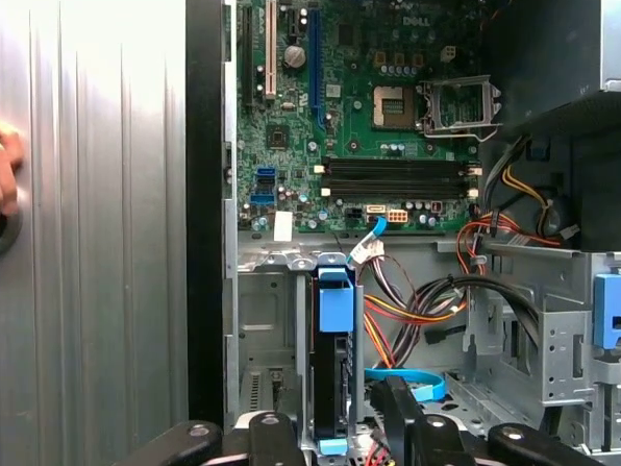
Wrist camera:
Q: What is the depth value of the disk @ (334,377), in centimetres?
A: 25.3 cm
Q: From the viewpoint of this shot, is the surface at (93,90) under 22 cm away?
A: no
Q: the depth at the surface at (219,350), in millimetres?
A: 225 mm
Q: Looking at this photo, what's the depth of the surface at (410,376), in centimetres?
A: 28.8 cm
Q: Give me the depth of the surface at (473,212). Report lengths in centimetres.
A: 39.4 cm
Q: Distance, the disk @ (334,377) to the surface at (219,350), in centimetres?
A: 7.5 cm
